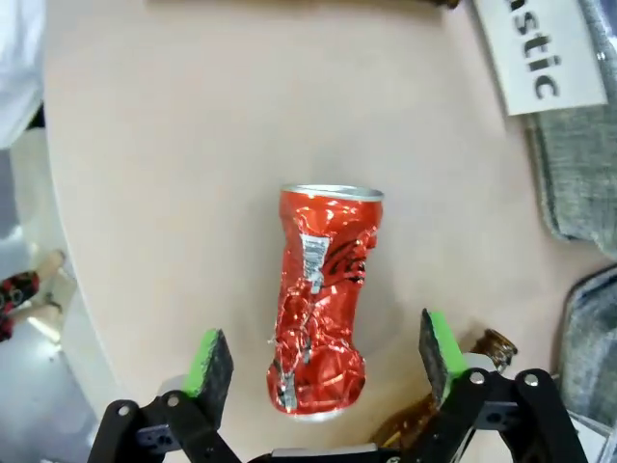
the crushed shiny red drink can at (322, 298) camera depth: 16.2 centimeters.
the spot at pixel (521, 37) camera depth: 14.4 centimeters.
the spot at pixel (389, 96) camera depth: 18.8 centimeters.
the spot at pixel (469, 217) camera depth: 19.6 centimeters.
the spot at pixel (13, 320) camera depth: 99.2 centimeters.
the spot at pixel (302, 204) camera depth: 15.2 centimeters.
